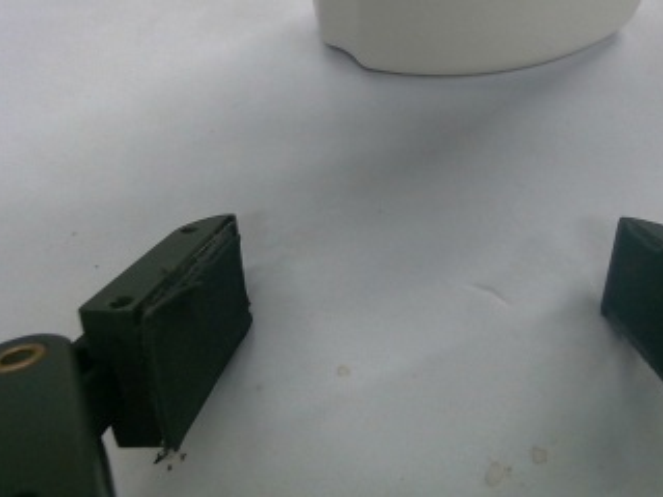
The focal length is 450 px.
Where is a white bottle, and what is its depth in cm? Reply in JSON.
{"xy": [415, 36], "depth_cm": 12.6}
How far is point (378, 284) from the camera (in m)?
0.106
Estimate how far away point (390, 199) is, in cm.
11.7
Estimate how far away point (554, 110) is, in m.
0.130
